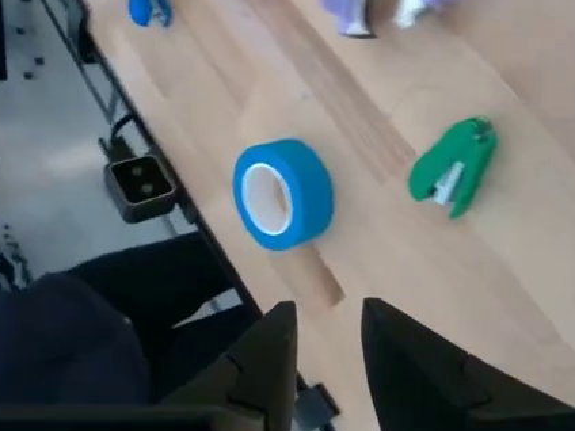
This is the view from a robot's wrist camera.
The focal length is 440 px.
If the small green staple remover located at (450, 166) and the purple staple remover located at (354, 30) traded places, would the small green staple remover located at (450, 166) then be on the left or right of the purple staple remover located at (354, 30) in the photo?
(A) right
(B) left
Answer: B
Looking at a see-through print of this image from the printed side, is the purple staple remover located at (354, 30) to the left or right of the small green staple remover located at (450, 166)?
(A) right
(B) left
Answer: B
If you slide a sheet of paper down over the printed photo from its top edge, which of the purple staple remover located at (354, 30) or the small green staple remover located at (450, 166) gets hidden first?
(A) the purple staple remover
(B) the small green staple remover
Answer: A
